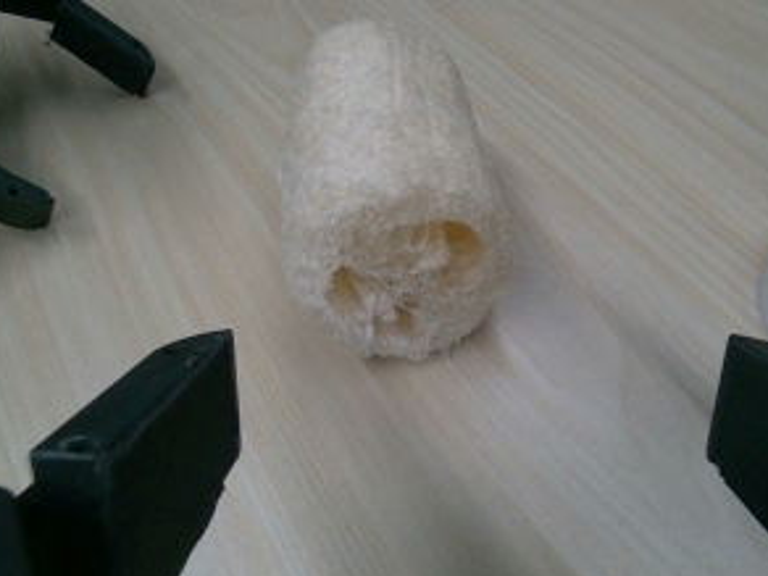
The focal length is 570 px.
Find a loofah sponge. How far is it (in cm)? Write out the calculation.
Pixel: (395, 232)
Edges: (282, 190), (498, 190)
Span in the image = 498 − 282 = 216 px
Real span ≈ 5.9 cm
Distance = focal length × real span / span in the image = 570 × 5.9 / 216 = 15.6 cm
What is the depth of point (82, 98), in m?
0.27
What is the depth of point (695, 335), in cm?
17.6
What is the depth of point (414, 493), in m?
0.16
